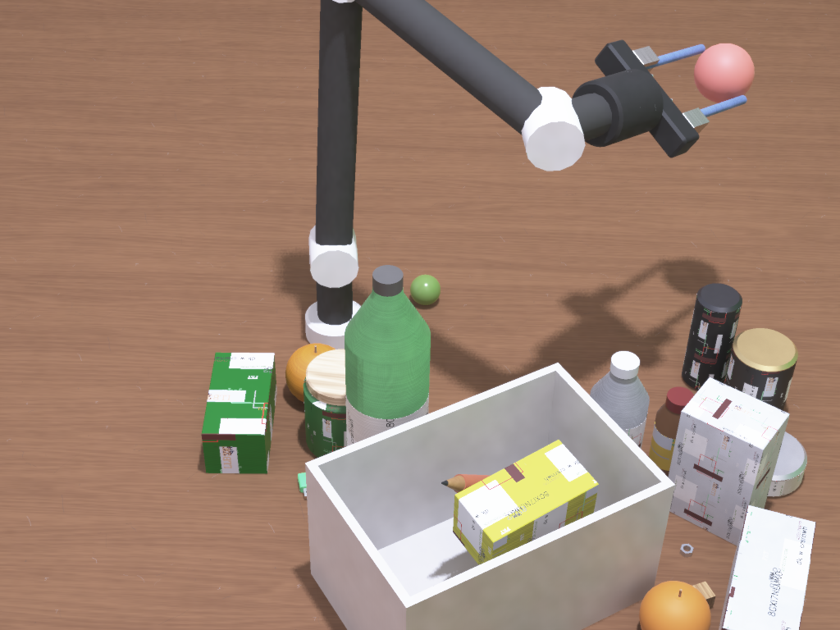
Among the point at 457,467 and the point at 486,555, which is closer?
the point at 486,555

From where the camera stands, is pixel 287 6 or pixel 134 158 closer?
pixel 134 158

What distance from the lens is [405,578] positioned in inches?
56.75

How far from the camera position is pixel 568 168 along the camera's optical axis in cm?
203.2

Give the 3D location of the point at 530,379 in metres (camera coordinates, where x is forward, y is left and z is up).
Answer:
(1.434, -0.116, -0.068)

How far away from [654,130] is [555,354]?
1.258 feet

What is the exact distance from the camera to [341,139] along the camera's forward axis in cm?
152.3

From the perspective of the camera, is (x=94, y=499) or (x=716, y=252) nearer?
(x=94, y=499)

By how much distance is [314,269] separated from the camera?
1.63 metres

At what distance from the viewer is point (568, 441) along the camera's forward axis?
4.832 feet

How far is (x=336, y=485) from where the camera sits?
4.489 feet

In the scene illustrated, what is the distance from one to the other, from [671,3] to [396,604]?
1.53 m

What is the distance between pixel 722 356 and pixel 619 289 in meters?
0.22

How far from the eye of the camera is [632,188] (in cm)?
199.6

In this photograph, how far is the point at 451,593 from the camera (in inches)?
48.49

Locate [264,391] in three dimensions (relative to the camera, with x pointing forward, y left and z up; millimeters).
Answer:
(1565, 178, -88)

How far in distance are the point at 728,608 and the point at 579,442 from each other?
241 millimetres

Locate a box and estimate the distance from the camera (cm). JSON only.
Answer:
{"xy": [724, 458], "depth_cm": 142.7}
